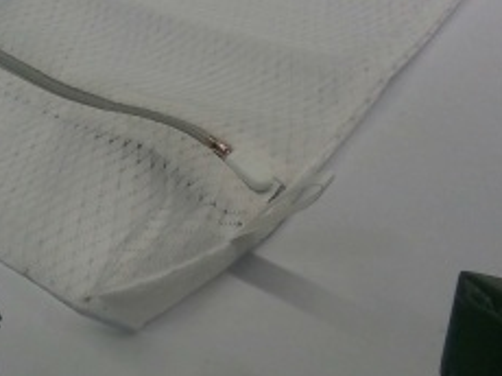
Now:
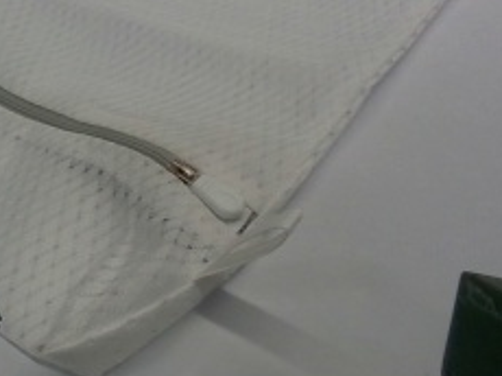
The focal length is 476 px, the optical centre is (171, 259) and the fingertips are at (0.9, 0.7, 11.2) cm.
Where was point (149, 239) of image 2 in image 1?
[188, 203]
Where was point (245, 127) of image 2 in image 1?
[272, 111]
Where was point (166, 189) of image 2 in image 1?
[203, 160]
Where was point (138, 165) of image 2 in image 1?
[175, 139]
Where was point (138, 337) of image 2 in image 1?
[180, 288]
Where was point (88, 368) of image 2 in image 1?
[132, 316]
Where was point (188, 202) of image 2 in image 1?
[223, 172]
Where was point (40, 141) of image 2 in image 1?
[79, 118]
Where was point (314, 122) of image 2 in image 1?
[337, 108]
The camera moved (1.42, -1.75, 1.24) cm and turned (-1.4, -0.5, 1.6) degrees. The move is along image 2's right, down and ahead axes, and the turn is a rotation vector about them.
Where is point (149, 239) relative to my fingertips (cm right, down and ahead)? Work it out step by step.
In image 1: (188, 203)
Lens distortion: small
Corrected for the turn = (188, 203) rotated by (1.4, 0.5, -1.6) degrees = (190, 191)
Disparity in y = 191 - 239 = -48 px
Pixels from centre = 191 - 259 = -68 px
Depth = (focal length · move down - pixels from centre · move ahead) / disparity = (476 · (-1.75) - (-68) · 1.24) / (-48) = (-833 - (-84.32)) / (-48) = -748.68 / (-48) = 15.6 cm
Right of the camera = (x - centre x) · depth / focal length = (149 - 171) · 15.6 / 476 = -0.7 cm
Down from the camera = (y - centre y) · depth / focal length = (239 - 259) · 15.6 / 476 = -0.7 cm
From the fingertips = (right, down, depth) - fingertips = (-0.7, -0.7, 15.6) - (0.9, 0.7, 11.2) = (-1.6, -1.4, 4.4) cm
Between the fingers? no
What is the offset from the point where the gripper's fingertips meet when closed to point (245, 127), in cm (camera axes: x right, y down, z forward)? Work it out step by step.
In image 1: (272, 111)
Lens distortion: small
Corrected for the turn = (272, 111) rotated by (1.4, 0.5, -1.6) degrees = (273, 95)
Disparity in y = 95 - 127 = -32 px
Pixels from centre = 95 - 259 = -164 px
Depth = (focal length · move down - pixels from centre · move ahead) / disparity = (476 · (-1.75) - (-164) · 1.24) / (-32) = (-833 - (-203.36)) / (-32) = -629.64 / (-32) = 19.7 cm
Right of the camera = (x - centre x) · depth / focal length = (245 - 171) · 19.7 / 476 = 3.1 cm
Down from the camera = (y - centre y) · depth / focal length = (127 - 259) · 19.7 / 476 = -5.5 cm
From the fingertips = (right, down, depth) - fingertips = (3.1, -5.5, 19.7) - (0.9, 0.7, 11.2) = (2.2, -6.2, 8.5) cm
Between the fingers? no
